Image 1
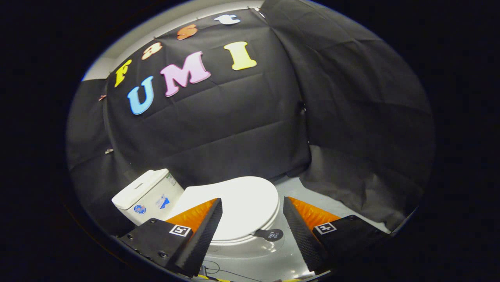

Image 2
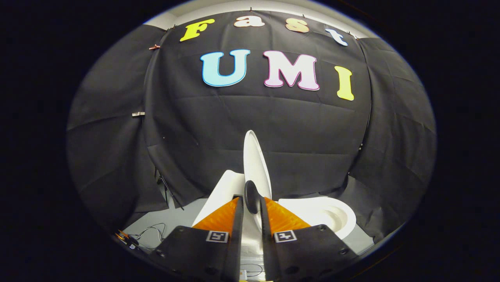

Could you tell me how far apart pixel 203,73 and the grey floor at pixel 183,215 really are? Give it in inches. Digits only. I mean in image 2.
60.4
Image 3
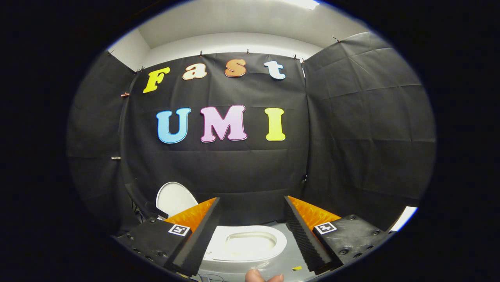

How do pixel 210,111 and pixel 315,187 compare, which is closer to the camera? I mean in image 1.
pixel 210,111
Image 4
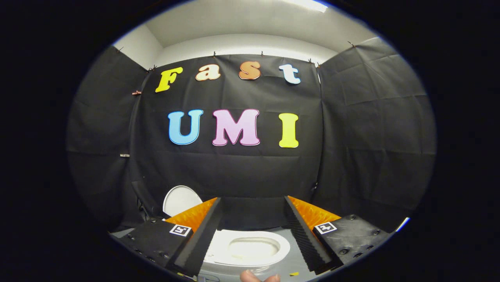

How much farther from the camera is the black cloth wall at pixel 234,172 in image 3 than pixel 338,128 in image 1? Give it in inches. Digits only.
15.0
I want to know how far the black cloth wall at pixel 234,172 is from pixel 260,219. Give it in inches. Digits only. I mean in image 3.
25.6
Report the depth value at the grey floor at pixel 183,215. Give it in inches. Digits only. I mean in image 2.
38.6
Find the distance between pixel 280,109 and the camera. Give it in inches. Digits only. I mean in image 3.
41.1
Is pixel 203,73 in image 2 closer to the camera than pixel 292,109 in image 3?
yes
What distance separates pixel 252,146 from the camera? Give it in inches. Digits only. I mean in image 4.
38.2
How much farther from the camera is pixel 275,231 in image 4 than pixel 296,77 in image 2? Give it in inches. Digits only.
14.1
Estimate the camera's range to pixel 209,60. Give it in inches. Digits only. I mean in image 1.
26.6
